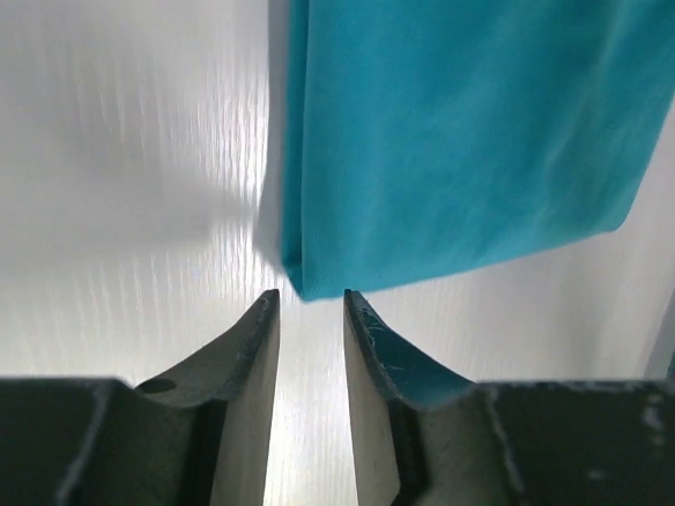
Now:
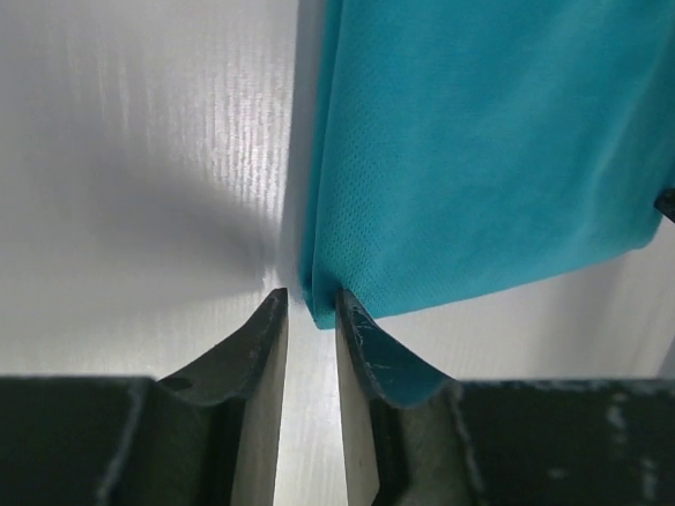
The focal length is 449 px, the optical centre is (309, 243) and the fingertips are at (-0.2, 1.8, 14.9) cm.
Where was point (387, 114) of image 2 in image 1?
[351, 110]
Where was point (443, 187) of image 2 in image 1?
[405, 174]
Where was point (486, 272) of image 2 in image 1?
[453, 250]
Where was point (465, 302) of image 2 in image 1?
[439, 279]
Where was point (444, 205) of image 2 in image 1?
[410, 190]
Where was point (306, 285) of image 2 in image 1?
[288, 264]
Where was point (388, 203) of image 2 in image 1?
[360, 190]
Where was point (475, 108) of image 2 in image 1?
[429, 103]
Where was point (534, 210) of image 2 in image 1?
[492, 194]
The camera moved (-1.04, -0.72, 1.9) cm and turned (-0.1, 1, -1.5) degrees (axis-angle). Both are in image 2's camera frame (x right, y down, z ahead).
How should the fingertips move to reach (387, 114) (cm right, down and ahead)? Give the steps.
Match in image 1: (351, 110)
Lens distortion: small
Without the rotation = (351, 110) rotated by (0.1, -1, 1.5) degrees = (347, 110)
Parallax in x = 347 - 387 = -40 px
Pixels from centre = 347 - 309 = 38 px
Depth = (focal length * move right - pixels from centre * move ahead) / parallax = (449 * (-1.04) - 38 * 1.9) / (-40) = (-466.96 - 72.2) / (-40) = -539.16 / (-40) = 13.5 cm
Right of the camera = (x - centre x) * depth / focal length = (387 - 309) * 13.5 / 449 = 2.3 cm
Down from the camera = (y - centre y) * depth / focal length = (114 - 243) * 13.5 / 449 = -3.9 cm
From the fingertips = (right, down, depth) - fingertips = (2.3, -3.9, 13.5) - (-0.2, 1.8, 14.9) = (2.5, -5.7, -1.4) cm
Between the fingers? no
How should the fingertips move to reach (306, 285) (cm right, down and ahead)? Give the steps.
Match in image 1: (288, 264)
Lens distortion: small
Without the rotation = (288, 264) rotated by (0.1, -1, 1.5) degrees = (280, 263)
Parallax in x = 280 - 306 = -26 px
Pixels from centre = 280 - 309 = -29 px
Depth = (focal length * move right - pixels from centre * move ahead) / parallax = (449 * (-1.04) - (-29) * 1.9) / (-26) = (-466.96 - (-55.1)) / (-26) = -411.86 / (-26) = 15.8 cm
Right of the camera = (x - centre x) * depth / focal length = (306 - 309) * 15.8 / 449 = -0.1 cm
Down from the camera = (y - centre y) * depth / focal length = (285 - 243) * 15.8 / 449 = 1.5 cm
From the fingertips = (right, down, depth) - fingertips = (-0.1, 1.5, 15.8) - (-0.2, 1.8, 14.9) = (0.1, -0.3, 0.9) cm
Between the fingers? maybe
